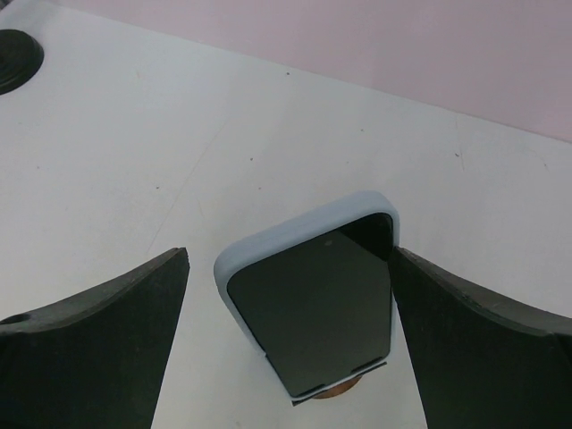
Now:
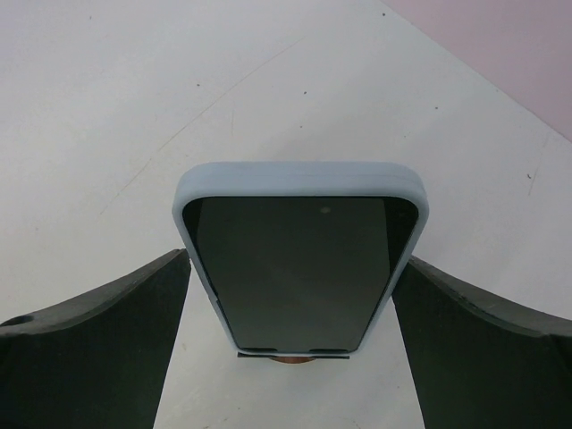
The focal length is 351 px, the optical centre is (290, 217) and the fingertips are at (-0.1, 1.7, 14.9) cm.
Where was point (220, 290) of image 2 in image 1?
[266, 345]
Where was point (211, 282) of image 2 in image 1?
[257, 339]
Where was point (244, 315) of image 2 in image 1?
[290, 362]
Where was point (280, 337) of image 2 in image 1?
[324, 372]
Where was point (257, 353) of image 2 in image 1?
[309, 395]
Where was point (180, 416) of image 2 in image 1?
out of view
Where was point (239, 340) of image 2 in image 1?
[291, 389]
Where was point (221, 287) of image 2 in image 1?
[266, 343]
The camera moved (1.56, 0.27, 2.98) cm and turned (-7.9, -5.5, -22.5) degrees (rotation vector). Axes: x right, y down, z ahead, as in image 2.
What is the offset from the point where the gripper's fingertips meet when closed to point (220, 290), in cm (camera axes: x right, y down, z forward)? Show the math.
In image 1: (266, 345)
Lens distortion: small
Without the rotation = (266, 345) rotated by (7.9, 5.5, 22.5) degrees = (263, 281)
Parallax in x = 263 - 220 = 43 px
Pixels from centre = 263 - 290 = -27 px
Depth = (focal length × move right - pixels from centre × move ahead) / parallax = (351 × 1.56 - (-27) × 2.98) / 43 = (547.56 - (-80.46)) / 43 = 628.02 / 43 = 14.6 cm
Right of the camera = (x - centre x) × depth / focal length = (220 - 290) × 14.6 / 351 = -2.9 cm
Down from the camera = (y - centre y) × depth / focal length = (290 - 217) × 14.6 / 351 = 3.0 cm
Offset = (right, down, depth) - fingertips = (-2.9, 3.0, 14.6) - (-0.1, 1.7, 14.9) = (-2.8, 1.3, -0.3) cm
If I closed now, would that point be between the fingertips? maybe
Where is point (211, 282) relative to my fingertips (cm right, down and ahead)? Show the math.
In image 1: (257, 339)
Lens distortion: small
Without the rotation = (257, 339) rotated by (7.9, 5.5, 22.5) degrees = (257, 273)
Parallax in x = 257 - 211 = 46 px
Pixels from centre = 257 - 290 = -33 px
Depth = (focal length × move right - pixels from centre × move ahead) / parallax = (351 × 1.56 - (-33) × 2.98) / 46 = (547.56 - (-98.34)) / 46 = 645.9 / 46 = 14.0 cm
Right of the camera = (x - centre x) × depth / focal length = (211 - 290) × 14.0 / 351 = -3.2 cm
Down from the camera = (y - centre y) × depth / focal length = (282 - 217) × 14.0 / 351 = 2.6 cm
Offset = (right, down, depth) - fingertips = (-3.2, 2.6, 14.0) - (-0.1, 1.7, 14.9) = (-3.1, 0.9, -0.9) cm
If I closed now, would that point be between the fingertips? maybe
